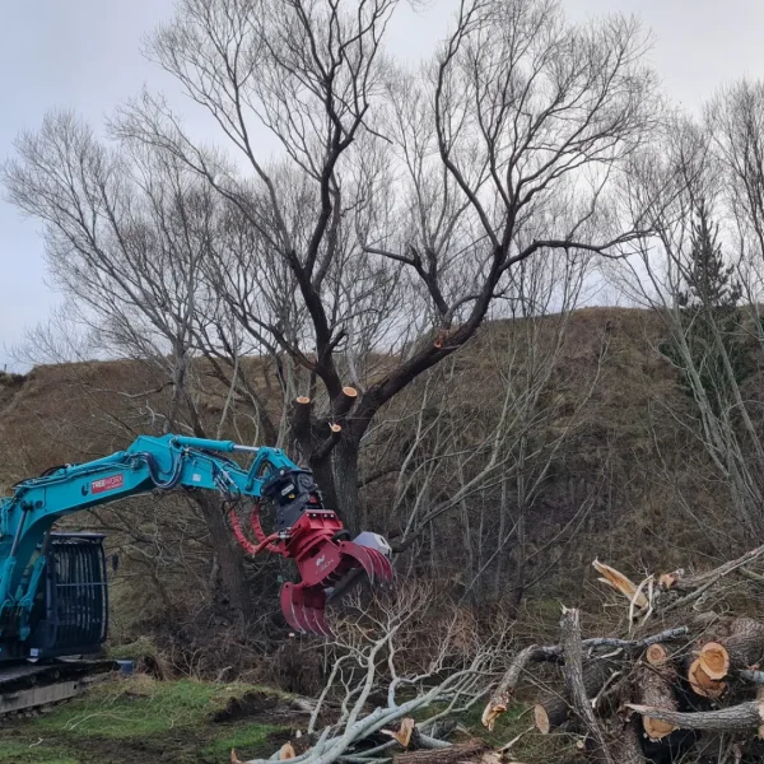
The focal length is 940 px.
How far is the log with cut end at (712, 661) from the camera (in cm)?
620.3
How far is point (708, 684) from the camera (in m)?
6.273
